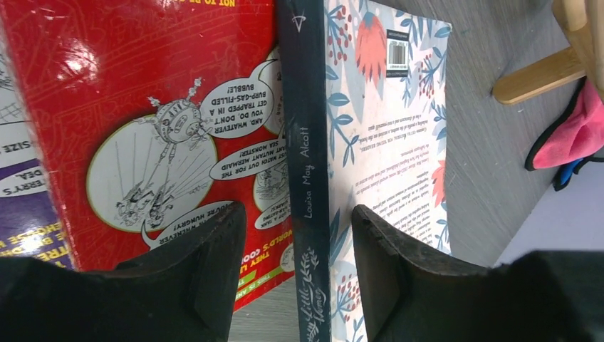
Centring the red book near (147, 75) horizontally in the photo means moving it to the right.
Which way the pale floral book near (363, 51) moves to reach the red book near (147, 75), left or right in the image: left.
